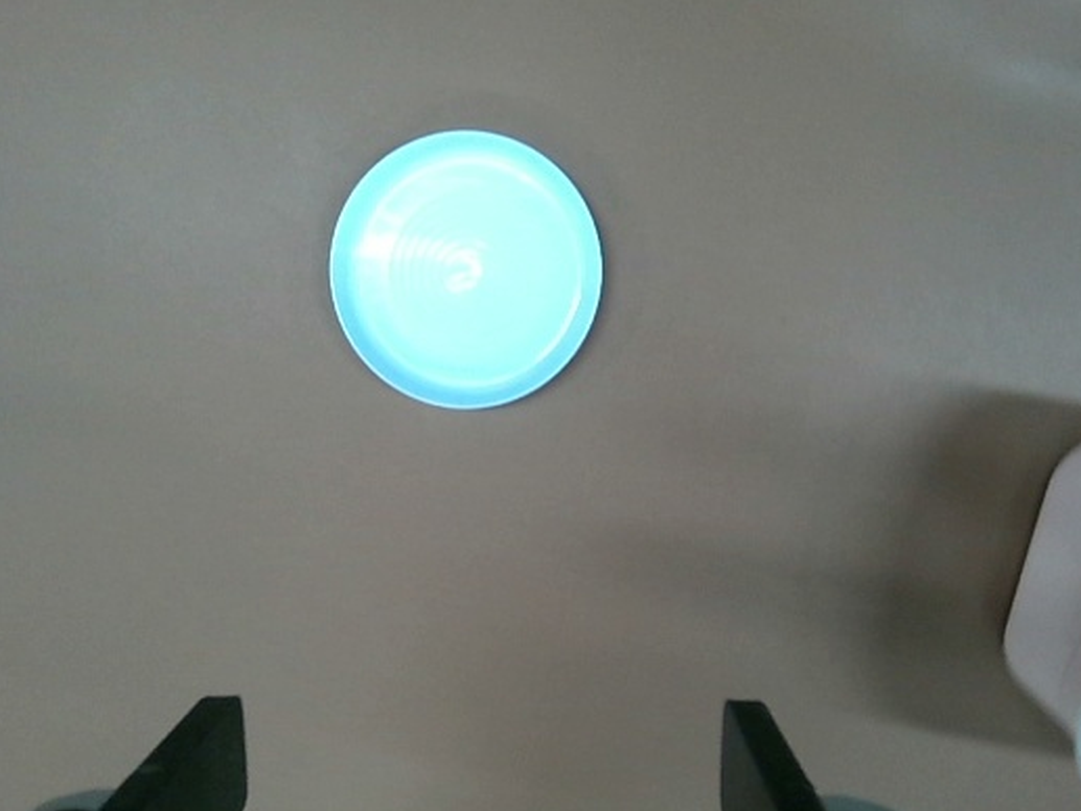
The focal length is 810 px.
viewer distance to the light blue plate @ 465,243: 55.4 cm
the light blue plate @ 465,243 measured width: 18.4 cm
